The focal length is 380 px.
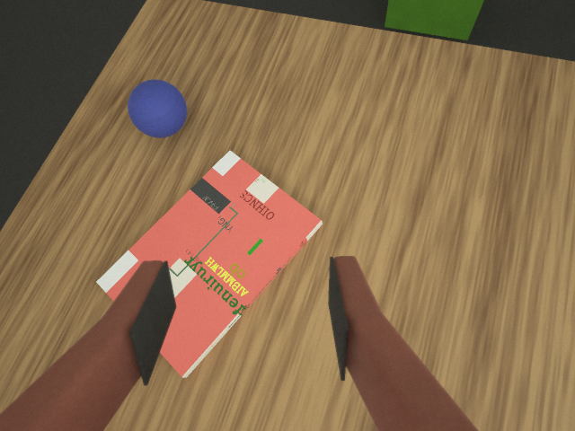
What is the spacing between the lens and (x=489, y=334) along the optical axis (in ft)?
0.979

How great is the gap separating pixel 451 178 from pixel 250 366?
9.65 inches

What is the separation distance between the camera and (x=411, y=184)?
353mm

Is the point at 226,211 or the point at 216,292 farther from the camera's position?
the point at 226,211

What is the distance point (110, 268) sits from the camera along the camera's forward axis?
1.128 feet

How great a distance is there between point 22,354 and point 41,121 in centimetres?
147.6

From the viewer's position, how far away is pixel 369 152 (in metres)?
0.370

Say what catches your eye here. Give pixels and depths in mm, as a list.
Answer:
- ball (157,109): 356 mm
- book (217,254): 338 mm

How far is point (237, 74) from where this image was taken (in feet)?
1.392

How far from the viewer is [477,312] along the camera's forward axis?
305mm

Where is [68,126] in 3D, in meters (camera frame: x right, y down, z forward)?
(-0.245, -0.100, 0.423)

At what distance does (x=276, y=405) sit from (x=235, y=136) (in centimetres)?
25.4

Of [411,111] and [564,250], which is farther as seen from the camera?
[411,111]

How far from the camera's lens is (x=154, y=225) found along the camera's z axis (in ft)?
1.165

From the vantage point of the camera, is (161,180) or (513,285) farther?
(161,180)

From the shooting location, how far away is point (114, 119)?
1.376 ft

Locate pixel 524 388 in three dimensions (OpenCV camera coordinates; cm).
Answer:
(17.7, 12.9, 28.2)

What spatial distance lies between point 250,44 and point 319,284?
11.43 inches
